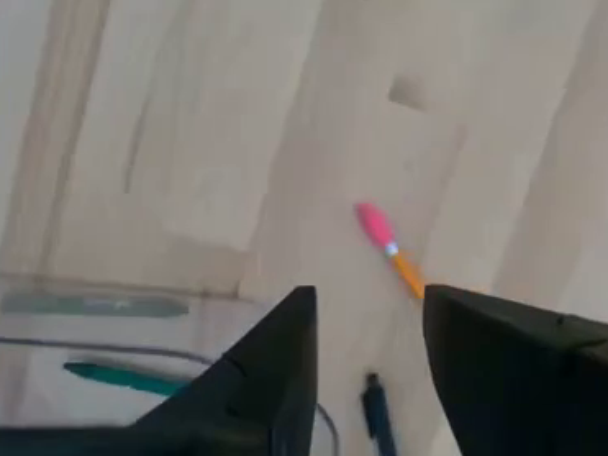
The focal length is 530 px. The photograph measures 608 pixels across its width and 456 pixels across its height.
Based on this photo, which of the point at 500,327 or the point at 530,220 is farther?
the point at 530,220

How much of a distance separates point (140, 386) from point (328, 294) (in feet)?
0.363

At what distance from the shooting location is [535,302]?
31.2cm

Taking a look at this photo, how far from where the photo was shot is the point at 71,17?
9.70 inches

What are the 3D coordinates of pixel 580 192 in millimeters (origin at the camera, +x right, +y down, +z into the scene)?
(159, -20, 300)

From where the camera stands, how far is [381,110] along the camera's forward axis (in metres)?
0.274

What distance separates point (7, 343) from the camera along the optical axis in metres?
0.276

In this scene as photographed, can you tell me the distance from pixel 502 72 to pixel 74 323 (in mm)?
260

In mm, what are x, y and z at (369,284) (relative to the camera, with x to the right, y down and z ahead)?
(37, 31, 295)

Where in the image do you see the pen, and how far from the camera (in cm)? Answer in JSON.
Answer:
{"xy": [381, 440], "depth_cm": 31.1}

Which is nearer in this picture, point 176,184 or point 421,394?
point 176,184

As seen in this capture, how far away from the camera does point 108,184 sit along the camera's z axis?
26.5cm

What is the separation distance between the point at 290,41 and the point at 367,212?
3.76 inches

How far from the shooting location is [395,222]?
0.289 metres

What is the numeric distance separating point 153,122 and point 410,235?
0.147 metres

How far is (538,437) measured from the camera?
0.220ft

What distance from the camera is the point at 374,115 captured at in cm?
27.4

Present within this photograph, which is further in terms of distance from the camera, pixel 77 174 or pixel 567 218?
pixel 567 218
